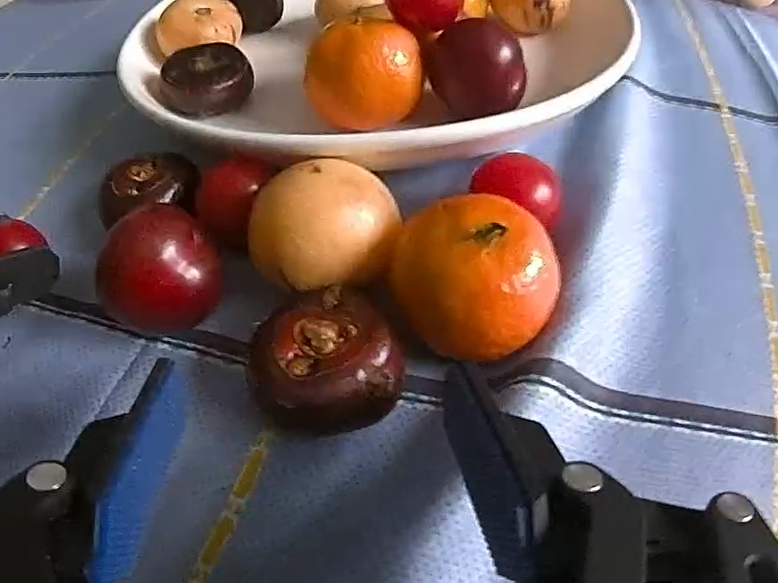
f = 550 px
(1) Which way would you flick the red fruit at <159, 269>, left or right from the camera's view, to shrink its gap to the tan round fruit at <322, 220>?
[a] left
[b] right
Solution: b
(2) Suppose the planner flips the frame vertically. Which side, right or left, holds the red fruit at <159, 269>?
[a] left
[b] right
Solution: a
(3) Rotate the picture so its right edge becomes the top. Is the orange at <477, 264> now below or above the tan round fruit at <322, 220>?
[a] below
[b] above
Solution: b
